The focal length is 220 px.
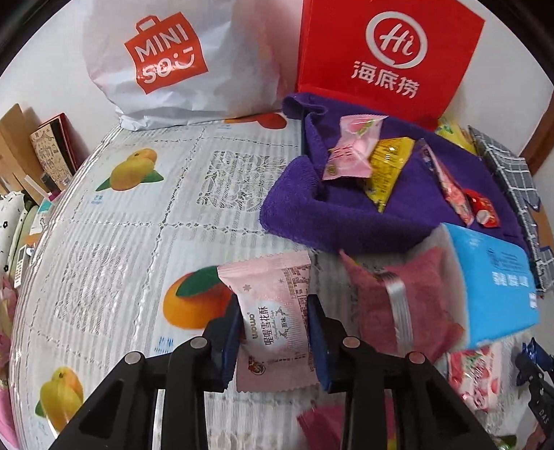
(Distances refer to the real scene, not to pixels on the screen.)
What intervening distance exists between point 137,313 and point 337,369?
0.134 meters

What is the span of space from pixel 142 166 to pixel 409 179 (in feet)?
1.012

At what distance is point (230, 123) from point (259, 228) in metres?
0.168

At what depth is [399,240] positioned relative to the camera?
0.150m

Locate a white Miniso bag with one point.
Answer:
(169,57)

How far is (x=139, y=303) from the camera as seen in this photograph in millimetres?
128

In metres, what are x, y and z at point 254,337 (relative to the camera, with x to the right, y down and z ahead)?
(-0.010, 0.051, 0.092)

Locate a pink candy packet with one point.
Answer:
(349, 152)

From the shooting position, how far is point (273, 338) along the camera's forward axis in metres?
0.092

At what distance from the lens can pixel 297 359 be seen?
0.298 feet

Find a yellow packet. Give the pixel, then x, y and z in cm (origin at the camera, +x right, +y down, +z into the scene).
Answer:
(386, 169), at (9.4, -4.9, 17.2)

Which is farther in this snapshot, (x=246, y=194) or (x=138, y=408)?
(x=246, y=194)

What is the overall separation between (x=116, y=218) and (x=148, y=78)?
174mm

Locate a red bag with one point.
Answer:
(386, 57)

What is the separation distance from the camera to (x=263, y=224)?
0.560ft

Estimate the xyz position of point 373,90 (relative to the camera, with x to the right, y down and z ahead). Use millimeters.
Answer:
(130, -187, 245)

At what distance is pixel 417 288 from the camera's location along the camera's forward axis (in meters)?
0.098

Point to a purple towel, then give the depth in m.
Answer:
(313, 217), 0.147 m

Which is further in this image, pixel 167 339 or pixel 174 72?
pixel 174 72

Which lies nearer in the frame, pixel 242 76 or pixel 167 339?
pixel 167 339

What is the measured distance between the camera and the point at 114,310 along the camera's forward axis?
4.78 inches

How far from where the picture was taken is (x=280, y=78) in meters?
0.267

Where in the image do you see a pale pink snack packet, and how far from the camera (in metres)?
(273, 319), 0.095 metres
